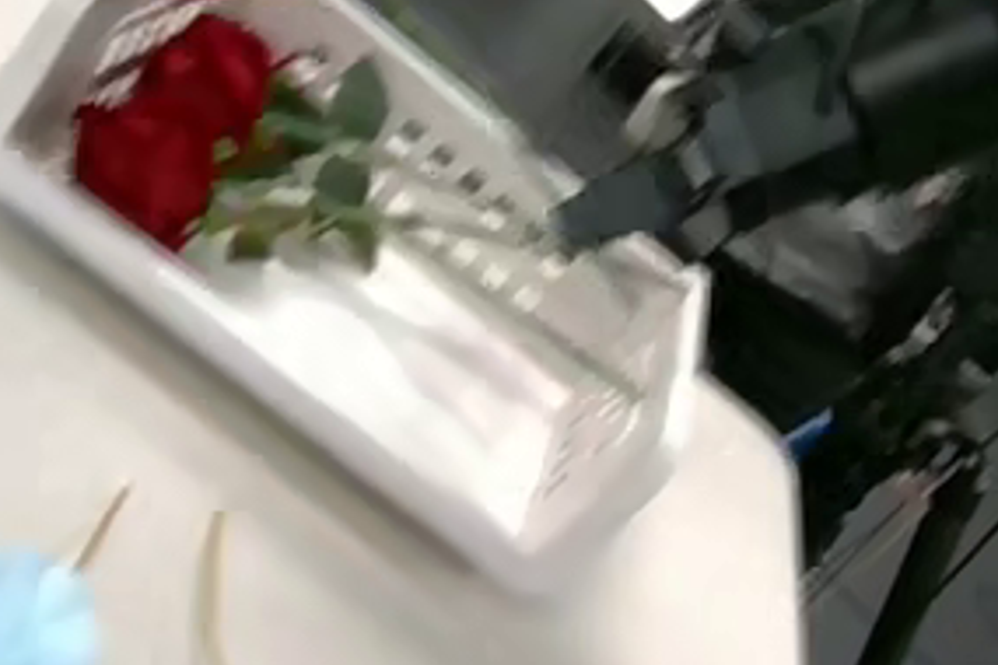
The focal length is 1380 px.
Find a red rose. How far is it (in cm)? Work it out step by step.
Location: (155, 173)
Edge pixels: (78, 123), (207, 202)
Size in pixels = sqrt((207 - 78)**2 + (202 - 123)**2) = 151 px
True size ~ 7.2 cm
Distance = focal length * true size / size in pixels = 1380 * 7.2 / 151 = 65.8 cm
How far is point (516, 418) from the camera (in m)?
0.823
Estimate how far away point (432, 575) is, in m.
0.673
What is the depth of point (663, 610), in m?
0.792
